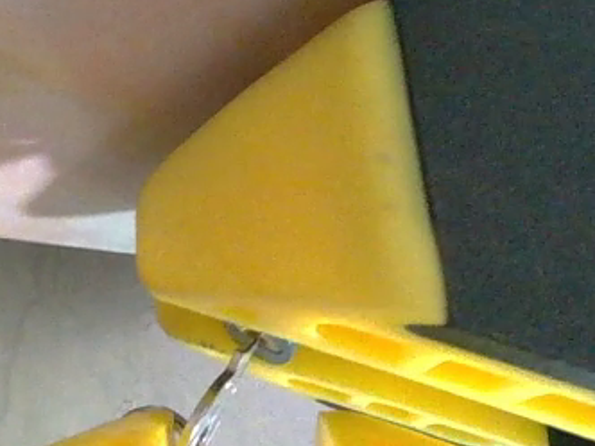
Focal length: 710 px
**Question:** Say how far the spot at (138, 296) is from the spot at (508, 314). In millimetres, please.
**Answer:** Around 149 millimetres.

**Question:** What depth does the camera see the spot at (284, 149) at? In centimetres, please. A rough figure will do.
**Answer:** Around 8 centimetres.

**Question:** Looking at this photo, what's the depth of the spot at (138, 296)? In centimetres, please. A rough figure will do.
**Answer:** Around 20 centimetres.

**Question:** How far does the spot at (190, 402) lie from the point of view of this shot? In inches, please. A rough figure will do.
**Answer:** Around 8 inches.

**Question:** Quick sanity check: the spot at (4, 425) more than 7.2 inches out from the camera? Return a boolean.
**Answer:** False

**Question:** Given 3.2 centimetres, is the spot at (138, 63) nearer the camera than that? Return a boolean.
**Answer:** False

